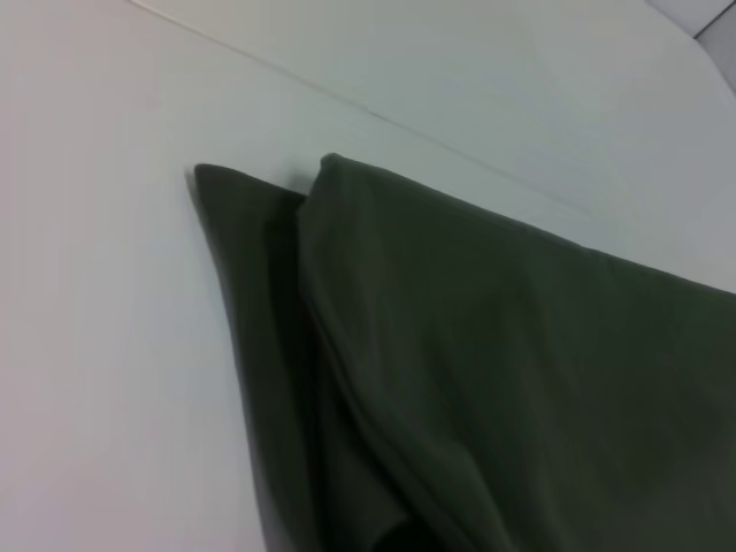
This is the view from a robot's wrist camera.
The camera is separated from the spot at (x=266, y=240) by 0.266 meters.
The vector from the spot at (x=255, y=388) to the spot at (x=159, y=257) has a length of 0.055 meters.
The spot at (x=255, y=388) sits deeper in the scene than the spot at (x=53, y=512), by 0.054 meters.
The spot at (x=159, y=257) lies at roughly 0.235 meters from the camera.
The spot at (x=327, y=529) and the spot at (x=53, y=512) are 0.079 meters apart.
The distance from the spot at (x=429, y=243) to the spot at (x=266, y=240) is 0.089 meters.
